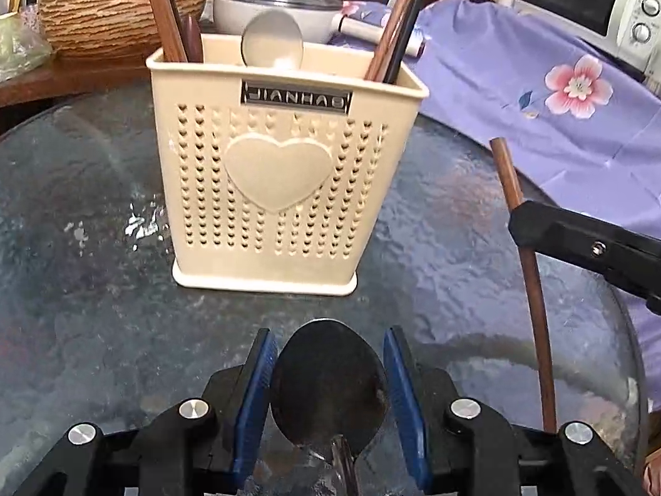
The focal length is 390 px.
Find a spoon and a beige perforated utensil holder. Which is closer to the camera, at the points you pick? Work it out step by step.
Spoon: at (327, 386), depth ~ 10.9 cm
Beige perforated utensil holder: at (278, 165), depth ~ 19.8 cm
Depths: 10.9 < 19.8
Answer: spoon
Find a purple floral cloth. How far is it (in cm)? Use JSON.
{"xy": [588, 134], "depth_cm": 63.2}
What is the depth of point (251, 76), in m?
0.16
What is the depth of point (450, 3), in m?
0.94
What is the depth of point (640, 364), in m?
0.27
